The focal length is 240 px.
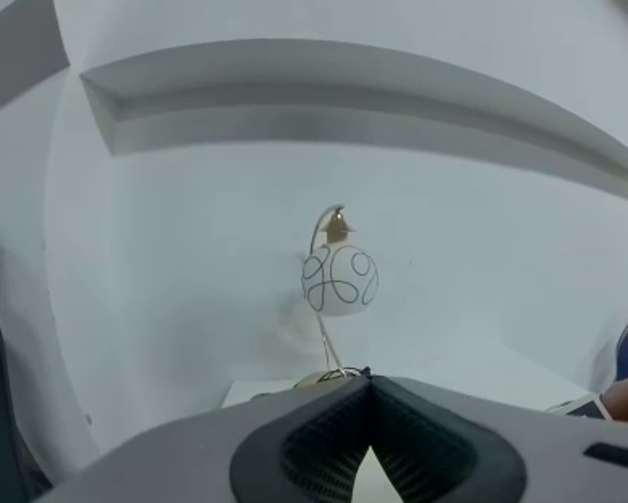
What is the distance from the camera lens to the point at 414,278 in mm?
559

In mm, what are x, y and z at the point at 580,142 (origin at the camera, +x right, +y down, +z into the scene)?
(906, -412, 498)

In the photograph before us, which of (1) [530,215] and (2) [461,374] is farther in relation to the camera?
(1) [530,215]

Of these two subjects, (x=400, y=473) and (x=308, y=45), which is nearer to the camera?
(x=400, y=473)

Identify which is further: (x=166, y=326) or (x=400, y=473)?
(x=166, y=326)

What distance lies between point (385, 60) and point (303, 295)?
52.9cm

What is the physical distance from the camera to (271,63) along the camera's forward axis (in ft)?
1.430

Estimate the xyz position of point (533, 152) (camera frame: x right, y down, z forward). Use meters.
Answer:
(0.662, -0.326, 0.533)

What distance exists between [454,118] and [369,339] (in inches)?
24.47

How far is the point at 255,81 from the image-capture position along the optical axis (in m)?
0.502

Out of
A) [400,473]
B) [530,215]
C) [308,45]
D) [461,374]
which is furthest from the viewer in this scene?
[530,215]

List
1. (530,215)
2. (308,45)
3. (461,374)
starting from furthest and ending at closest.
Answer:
(530,215), (461,374), (308,45)

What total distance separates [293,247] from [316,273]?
18.6cm

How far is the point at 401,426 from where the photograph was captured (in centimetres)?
7.2

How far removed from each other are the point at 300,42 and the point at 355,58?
0.111 meters

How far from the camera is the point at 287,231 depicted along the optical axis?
542mm

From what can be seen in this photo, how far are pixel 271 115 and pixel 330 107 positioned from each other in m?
0.135

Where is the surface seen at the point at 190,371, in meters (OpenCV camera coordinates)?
(-0.319, 0.293, 0.563)

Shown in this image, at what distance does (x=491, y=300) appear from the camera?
0.572 meters

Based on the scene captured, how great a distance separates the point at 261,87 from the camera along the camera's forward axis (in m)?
0.511

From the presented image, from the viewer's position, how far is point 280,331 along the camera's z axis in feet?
1.845

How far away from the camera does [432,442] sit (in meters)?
0.056

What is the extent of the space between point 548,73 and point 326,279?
2.518 ft
